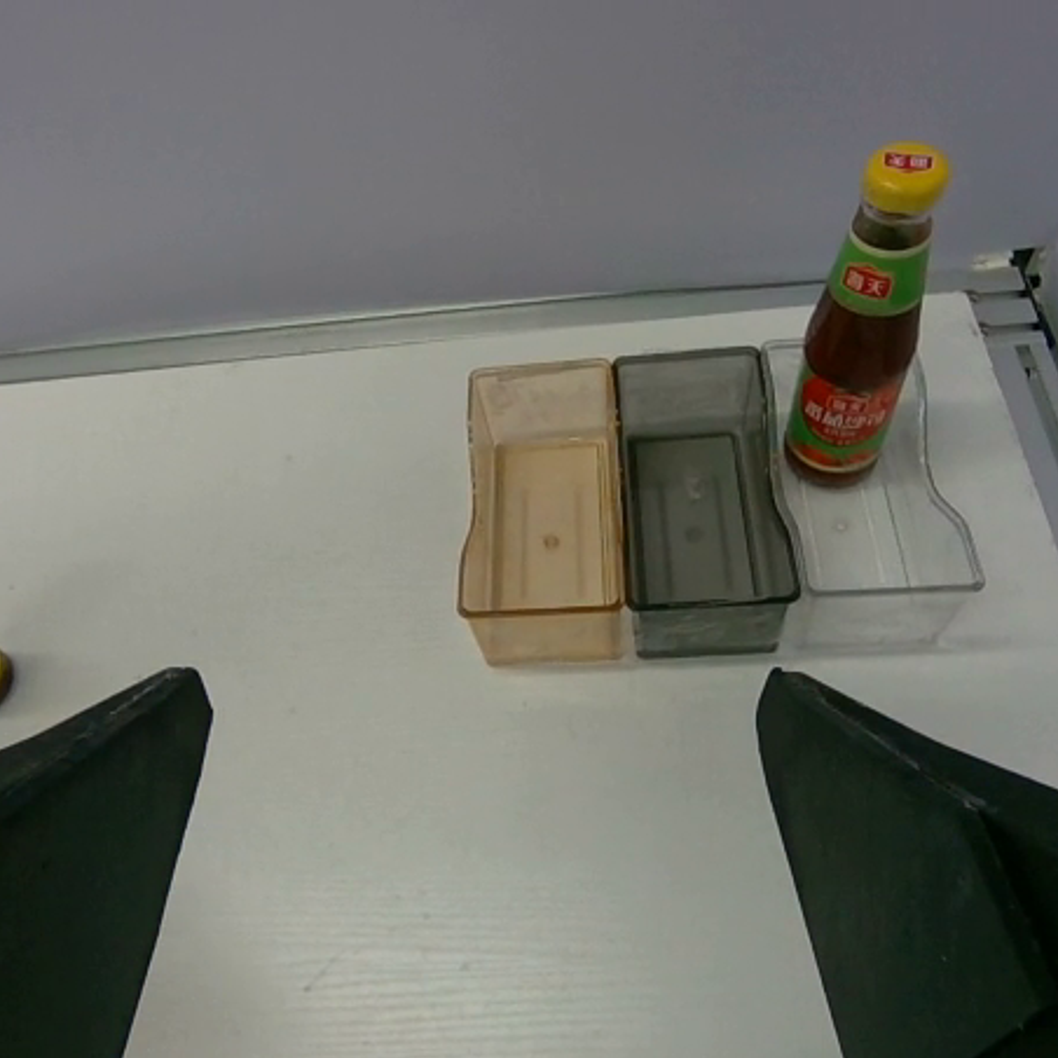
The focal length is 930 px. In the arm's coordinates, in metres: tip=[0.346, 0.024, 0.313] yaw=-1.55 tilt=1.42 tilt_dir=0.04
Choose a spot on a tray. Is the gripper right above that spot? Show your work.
Tray: pixel (546, 614)
Spot straight below the gripper: (590, 976)
Gap right in the picture ~ -0.008 m
Gap up in the picture ~ 0.150 m
Picture right, in the arm's axes = (cos(yaw), sin(yaw)) = (cos(-1.55), sin(-1.55)) = (0.021, -1.000)
Picture up, in the arm's axes = (-sin(yaw), cos(yaw)) = (1.000, 0.021)
Move = gap right * picture right + gap up * picture up = -0.008 * (0.021, -1.000) + 0.150 * (1.000, 0.021) = (0.150, 0.011) m
Target = tip + move = (0.346, 0.024) + (0.150, 0.011) = (0.496, 0.035) m
Length of the move = sqrt(0.150**2 + 0.011**2) = 0.150 m
Lined up (within 0.02 m)? 0.150 >= 0.02, so no
